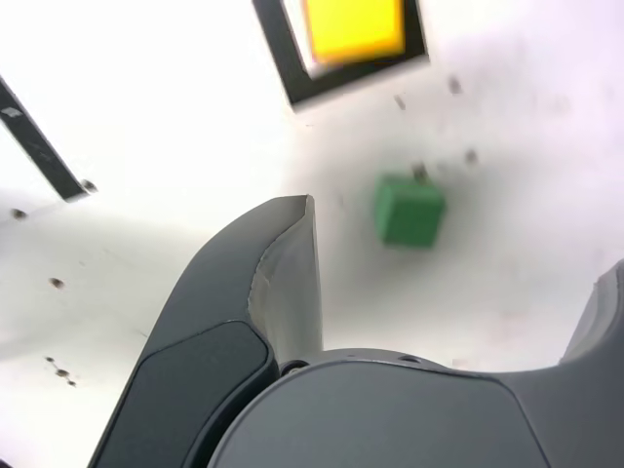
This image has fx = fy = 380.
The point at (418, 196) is 4.0 centimetres above the table.
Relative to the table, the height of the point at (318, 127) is 0.0 centimetres.
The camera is 27.3 centimetres above the table.
